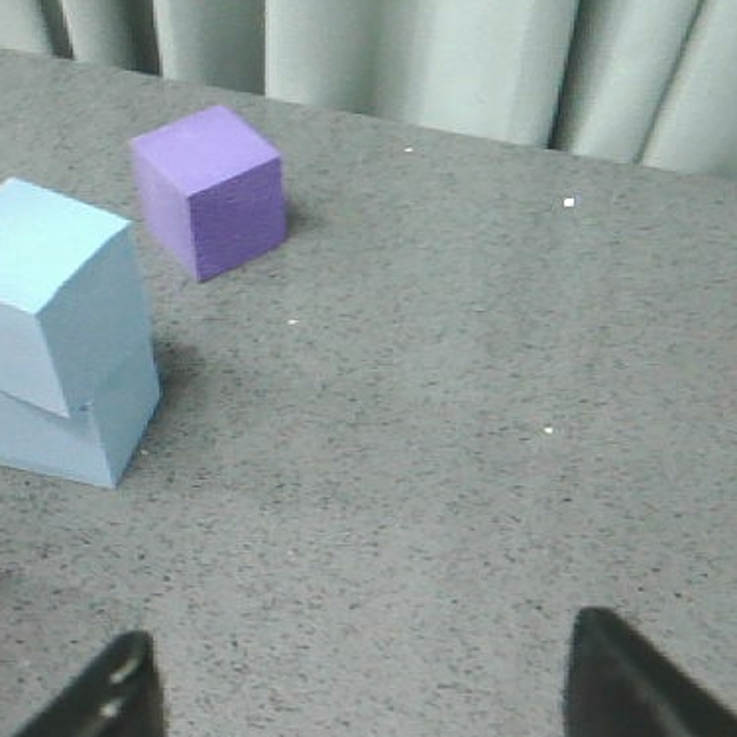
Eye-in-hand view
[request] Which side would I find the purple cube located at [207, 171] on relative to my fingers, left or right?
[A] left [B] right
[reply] A
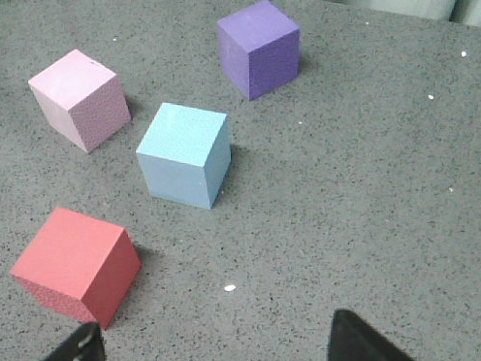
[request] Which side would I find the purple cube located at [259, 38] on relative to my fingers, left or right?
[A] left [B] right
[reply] B
